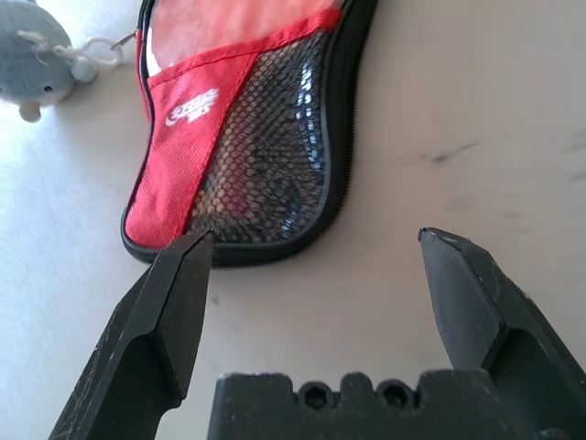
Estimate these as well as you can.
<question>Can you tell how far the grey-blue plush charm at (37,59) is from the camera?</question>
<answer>266 mm</answer>
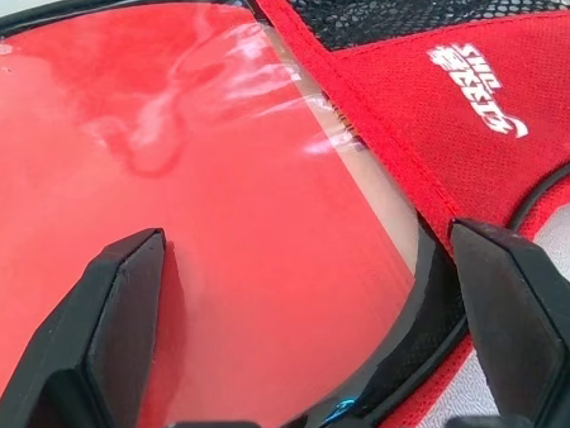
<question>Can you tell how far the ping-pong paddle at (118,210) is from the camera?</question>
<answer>133 mm</answer>
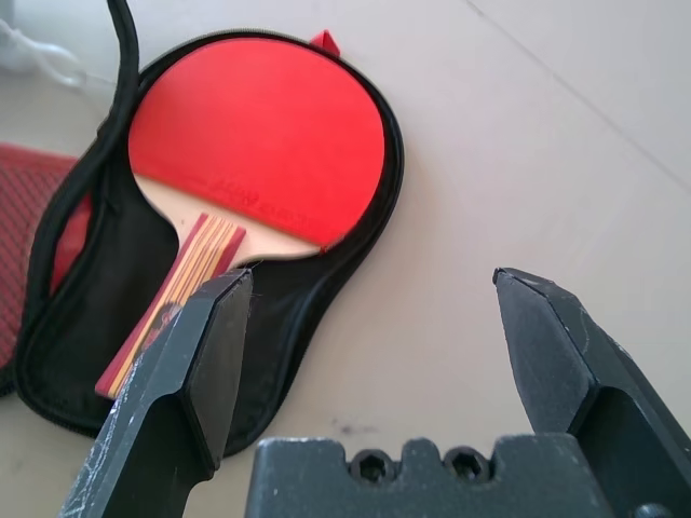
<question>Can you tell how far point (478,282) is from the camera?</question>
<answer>273 mm</answer>
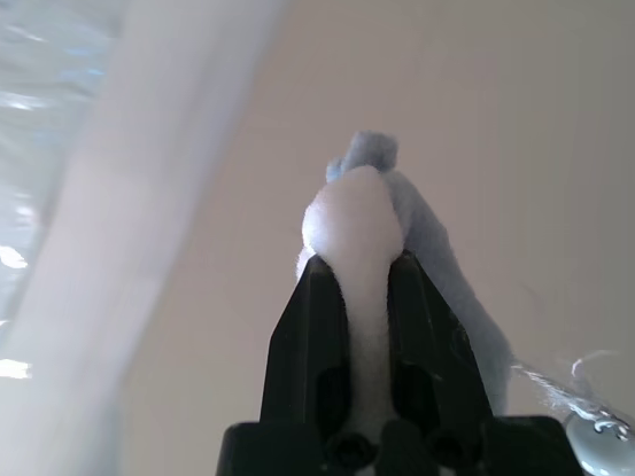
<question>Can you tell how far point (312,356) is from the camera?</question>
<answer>89 mm</answer>
